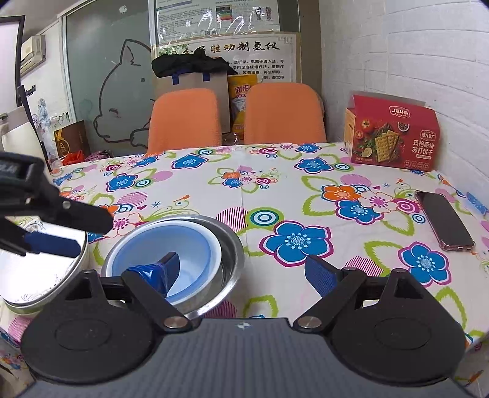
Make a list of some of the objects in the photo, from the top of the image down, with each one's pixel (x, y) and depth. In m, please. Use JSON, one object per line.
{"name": "framed poster", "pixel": [174, 20], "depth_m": 1.075}
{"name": "framed poster", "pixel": [272, 56], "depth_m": 1.213}
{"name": "black cloth", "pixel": [164, 65], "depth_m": 1.099}
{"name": "cardboard box", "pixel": [217, 82], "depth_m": 1.159}
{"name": "yellow snack bag", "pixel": [239, 85], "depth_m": 1.253}
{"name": "orange chair", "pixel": [277, 112], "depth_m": 0.969}
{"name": "orange chair", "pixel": [181, 119], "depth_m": 0.965}
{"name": "cardboard box", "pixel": [387, 131], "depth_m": 0.413}
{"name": "cardboard box", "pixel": [72, 138], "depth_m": 1.334}
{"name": "blue plastic bowl", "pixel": [198, 250], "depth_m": 0.231}
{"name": "stainless steel bowl", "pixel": [231, 268], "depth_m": 0.201}

